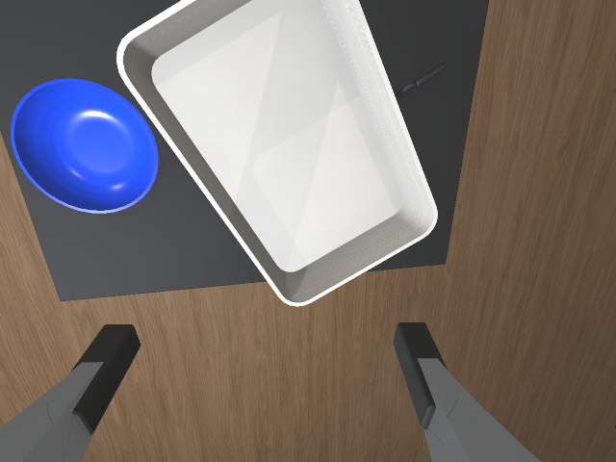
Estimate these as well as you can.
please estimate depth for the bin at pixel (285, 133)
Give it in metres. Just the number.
0.365

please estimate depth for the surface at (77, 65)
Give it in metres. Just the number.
0.311

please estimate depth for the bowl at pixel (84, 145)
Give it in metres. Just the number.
0.333

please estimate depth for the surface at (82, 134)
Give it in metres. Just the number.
0.329

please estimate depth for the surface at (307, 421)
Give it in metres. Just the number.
1.596

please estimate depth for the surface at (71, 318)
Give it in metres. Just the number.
1.178

